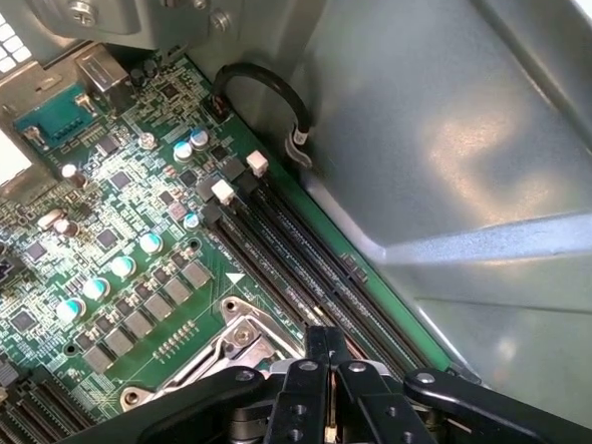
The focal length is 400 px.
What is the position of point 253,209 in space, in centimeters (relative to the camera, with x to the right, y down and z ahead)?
(-2.0, -0.6, 18.4)

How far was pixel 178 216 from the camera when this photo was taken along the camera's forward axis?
176mm

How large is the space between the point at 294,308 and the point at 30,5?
0.147 metres

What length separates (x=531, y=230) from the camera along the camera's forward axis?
0.104 m

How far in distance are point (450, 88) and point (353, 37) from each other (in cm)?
3.0

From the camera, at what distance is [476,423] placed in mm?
85

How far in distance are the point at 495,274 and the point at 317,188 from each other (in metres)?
0.093

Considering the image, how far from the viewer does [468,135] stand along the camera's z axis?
0.100 m

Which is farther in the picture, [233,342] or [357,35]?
[233,342]

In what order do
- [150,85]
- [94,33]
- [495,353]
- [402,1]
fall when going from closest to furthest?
[402,1] → [94,33] → [495,353] → [150,85]

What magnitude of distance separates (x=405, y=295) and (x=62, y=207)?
0.528ft

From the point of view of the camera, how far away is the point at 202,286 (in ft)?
0.578

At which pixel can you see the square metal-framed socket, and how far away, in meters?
(232, 339), 0.173 meters

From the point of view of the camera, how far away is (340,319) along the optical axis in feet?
0.614

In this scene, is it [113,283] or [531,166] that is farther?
[113,283]

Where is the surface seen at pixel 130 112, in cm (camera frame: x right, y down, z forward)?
(-7.6, -5.0, 18.1)

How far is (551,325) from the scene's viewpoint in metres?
0.119

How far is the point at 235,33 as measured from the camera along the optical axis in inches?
5.57
